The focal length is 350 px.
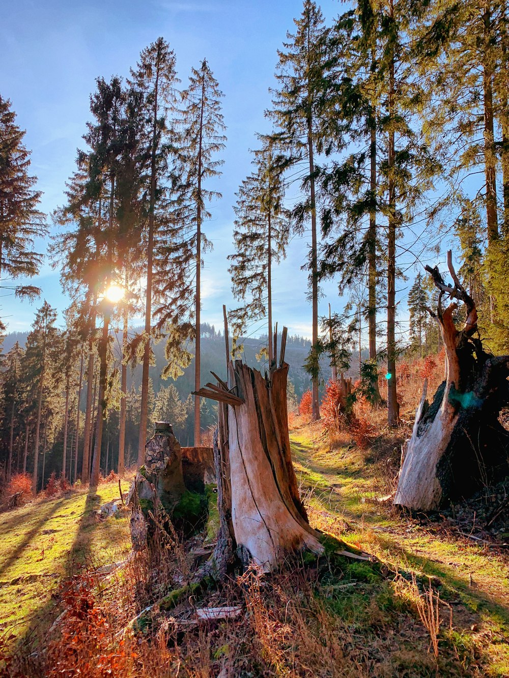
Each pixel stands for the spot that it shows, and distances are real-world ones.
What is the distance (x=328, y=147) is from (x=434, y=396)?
7.56 metres

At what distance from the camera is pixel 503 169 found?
7211mm

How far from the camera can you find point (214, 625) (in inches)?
113

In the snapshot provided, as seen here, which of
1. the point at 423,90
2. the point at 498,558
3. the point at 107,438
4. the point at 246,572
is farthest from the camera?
the point at 107,438

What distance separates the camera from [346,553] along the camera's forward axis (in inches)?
135

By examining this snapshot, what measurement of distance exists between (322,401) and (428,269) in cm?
1249

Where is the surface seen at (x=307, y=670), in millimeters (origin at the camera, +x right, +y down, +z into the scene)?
(338, 2110, 2211)

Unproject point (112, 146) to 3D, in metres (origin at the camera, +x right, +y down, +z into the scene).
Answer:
(-5.53, -7.51, 13.57)

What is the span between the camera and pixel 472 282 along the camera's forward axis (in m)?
8.00

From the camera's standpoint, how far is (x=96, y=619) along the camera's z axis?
295 centimetres

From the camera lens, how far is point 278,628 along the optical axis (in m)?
2.61

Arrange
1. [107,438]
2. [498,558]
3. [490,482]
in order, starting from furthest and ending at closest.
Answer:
[107,438] → [490,482] → [498,558]

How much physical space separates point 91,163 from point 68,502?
12.7 meters

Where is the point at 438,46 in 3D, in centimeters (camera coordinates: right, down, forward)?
(378, -601, 714)

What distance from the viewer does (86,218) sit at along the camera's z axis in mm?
13070

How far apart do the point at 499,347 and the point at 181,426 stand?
61478 mm

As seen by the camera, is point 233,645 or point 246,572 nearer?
point 233,645

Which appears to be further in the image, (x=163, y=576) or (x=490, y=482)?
(x=490, y=482)

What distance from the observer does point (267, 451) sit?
387cm

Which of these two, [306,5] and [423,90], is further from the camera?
[306,5]

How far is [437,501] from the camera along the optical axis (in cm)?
516

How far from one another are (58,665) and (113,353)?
1383 cm

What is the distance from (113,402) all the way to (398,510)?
37.2 feet
